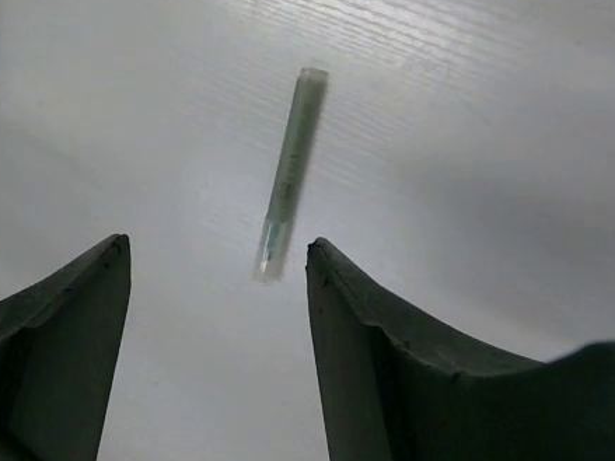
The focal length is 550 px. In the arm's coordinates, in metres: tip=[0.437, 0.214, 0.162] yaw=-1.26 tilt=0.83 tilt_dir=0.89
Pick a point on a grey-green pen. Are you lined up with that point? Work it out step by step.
Grey-green pen: pixel (287, 170)
Where the gripper would land if lowered vertically: (377, 168)
Gap right in the image: about -0.046 m
Gap up in the image: about -0.005 m
Image right, in the arm's axes = (cos(yaw), sin(yaw)) = (cos(-1.26), sin(-1.26)) = (0.306, -0.952)
Image up, in the arm's axes = (-sin(yaw), cos(yaw)) = (0.952, 0.306)
Move = gap right * image right + gap up * image up = -0.046 * (0.306, -0.952) + (-0.005) * (0.952, 0.306) = (-0.019, 0.042) m
Target = tip + move = (0.437, 0.214) + (-0.019, 0.042) = (0.418, 0.256) m
Distance to move = sqrt((-0.019)^2 + 0.042^2) = 0.046 m
Lined up (within 0.02 m)? 0.046 >= 0.02, so no
